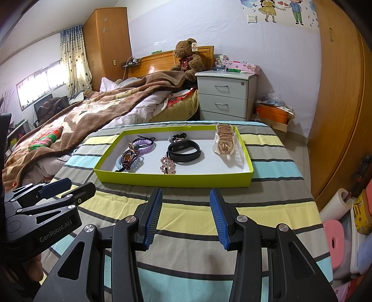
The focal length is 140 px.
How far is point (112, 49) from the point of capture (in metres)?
1.517

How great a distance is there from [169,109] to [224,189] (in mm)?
807

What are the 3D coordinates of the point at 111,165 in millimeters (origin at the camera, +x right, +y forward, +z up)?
(-158, 281, -20)

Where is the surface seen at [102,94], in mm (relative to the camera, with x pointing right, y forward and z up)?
(-908, 1298, 684)

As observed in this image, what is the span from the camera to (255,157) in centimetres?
26.5

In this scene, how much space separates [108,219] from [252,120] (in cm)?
111.9

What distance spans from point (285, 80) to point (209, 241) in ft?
4.569

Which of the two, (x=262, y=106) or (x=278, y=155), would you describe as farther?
(x=262, y=106)

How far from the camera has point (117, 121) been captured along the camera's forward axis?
636 mm

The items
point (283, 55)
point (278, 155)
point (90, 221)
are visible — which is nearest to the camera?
point (90, 221)

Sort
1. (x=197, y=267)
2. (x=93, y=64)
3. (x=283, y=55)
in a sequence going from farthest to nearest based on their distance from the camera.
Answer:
(x=93, y=64), (x=283, y=55), (x=197, y=267)

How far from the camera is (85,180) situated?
25.2 cm

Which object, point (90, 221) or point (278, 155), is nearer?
point (90, 221)

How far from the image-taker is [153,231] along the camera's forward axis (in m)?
0.081

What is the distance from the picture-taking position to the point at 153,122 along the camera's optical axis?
2.762 feet

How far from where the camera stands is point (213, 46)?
1.067 meters

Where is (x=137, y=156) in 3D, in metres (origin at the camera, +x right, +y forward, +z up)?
(-0.096, 0.281, 0.000)

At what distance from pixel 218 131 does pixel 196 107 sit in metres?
0.890

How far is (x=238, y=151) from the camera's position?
0.282m

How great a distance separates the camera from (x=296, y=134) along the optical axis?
1.089 meters

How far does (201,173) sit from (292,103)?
4.328ft

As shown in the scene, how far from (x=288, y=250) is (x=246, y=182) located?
0.166 metres

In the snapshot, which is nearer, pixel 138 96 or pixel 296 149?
pixel 138 96
